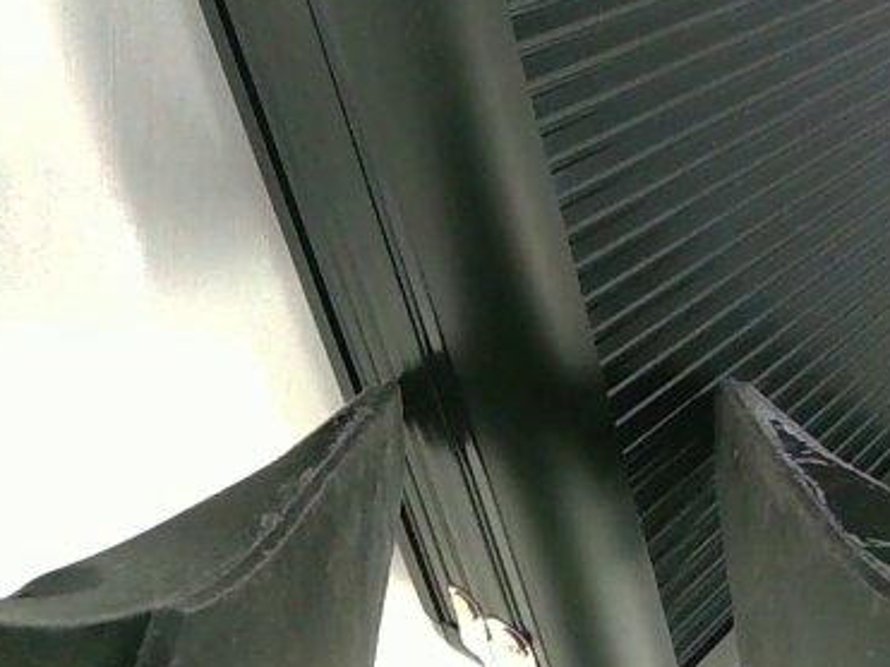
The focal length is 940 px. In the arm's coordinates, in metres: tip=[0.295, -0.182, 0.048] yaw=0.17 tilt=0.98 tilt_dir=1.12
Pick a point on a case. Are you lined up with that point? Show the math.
Case: at (680, 53)
Where the gripper would land if it went straight down: (555, 411)
Error right in the picture ≈ 0.010 m
Error up in the picture ≈ 0.054 m
Picture right, in the arm's axes = (cos(yaw), sin(yaw)) = (cos(0.17), sin(0.17)) = (0.986, 0.169)
Picture up, in the arm's axes = (-sin(yaw), cos(yaw)) = (-0.169, 0.986)
Move = error right × picture right + error up × picture up = 0.010 × (0.986, 0.169) + 0.054 × (-0.169, 0.986) = (0.001, 0.055) m
New position = tip + move = (0.295, -0.182) + (0.001, 0.055) = (0.296, -0.127) m
Distance to move = √(0.001² + 0.055²) = 0.055 m
Lined up (within 0.02 m)? 0.055 ≥ 0.02, so no
